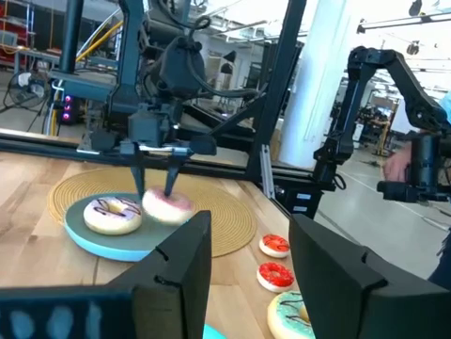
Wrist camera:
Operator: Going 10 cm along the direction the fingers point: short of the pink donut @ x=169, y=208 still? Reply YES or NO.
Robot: YES
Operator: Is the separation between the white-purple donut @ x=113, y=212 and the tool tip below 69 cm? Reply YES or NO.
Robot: YES
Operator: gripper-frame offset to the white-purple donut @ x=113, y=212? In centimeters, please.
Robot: 15.0 cm left, 11.7 cm down and 23.5 cm forward
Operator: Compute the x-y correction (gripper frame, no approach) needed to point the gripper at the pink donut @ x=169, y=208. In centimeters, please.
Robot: 8.8 cm left and 12.8 cm down
